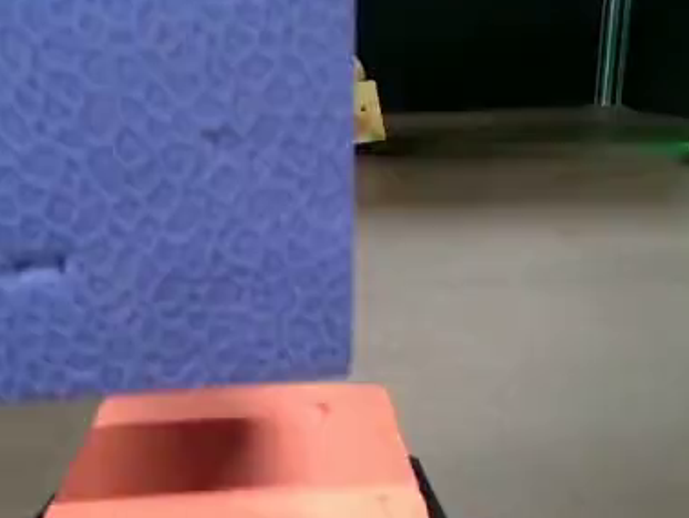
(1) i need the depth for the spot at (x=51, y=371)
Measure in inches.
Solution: around 3.2 inches
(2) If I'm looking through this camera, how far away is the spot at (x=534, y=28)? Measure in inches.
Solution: around 52.6 inches
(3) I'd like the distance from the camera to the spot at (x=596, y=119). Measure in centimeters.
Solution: around 117.3 centimeters
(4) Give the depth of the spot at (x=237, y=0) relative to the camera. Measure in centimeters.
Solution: around 7.3 centimeters
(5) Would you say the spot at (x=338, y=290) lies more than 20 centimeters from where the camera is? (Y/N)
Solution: N
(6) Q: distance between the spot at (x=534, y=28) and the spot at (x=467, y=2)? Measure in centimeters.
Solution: around 13.9 centimeters
